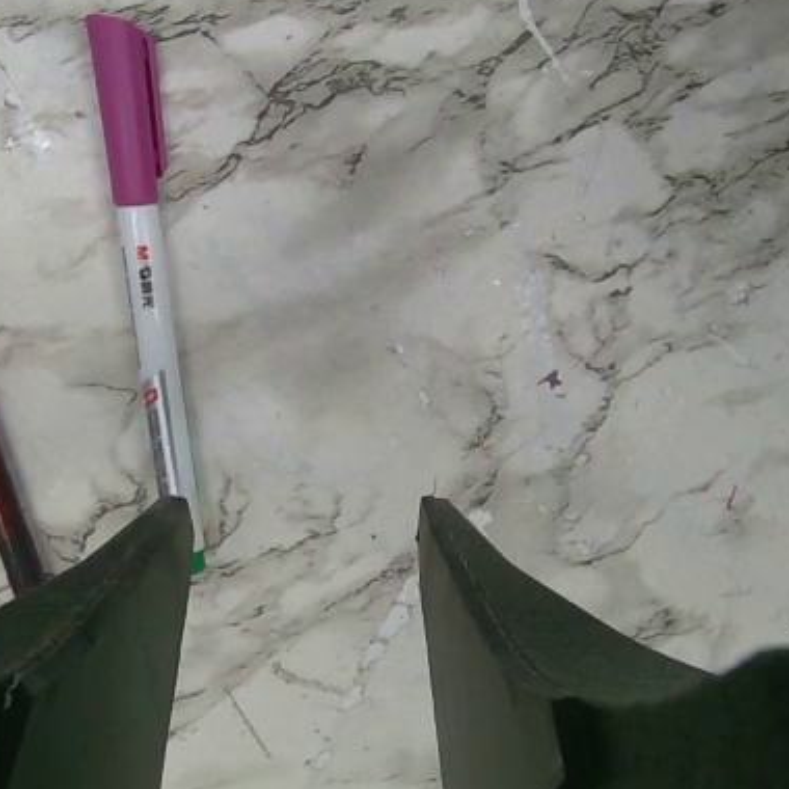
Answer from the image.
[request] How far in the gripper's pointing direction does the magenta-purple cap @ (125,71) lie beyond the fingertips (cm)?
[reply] Estimated 10 centimetres.
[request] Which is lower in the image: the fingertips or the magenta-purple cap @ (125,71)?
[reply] In the image, the fingertips appear lower than the magenta-purple cap @ (125,71).
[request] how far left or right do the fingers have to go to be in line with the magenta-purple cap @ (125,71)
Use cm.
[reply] Best guess: 4 centimetres to the left.
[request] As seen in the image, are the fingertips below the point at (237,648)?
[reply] No.
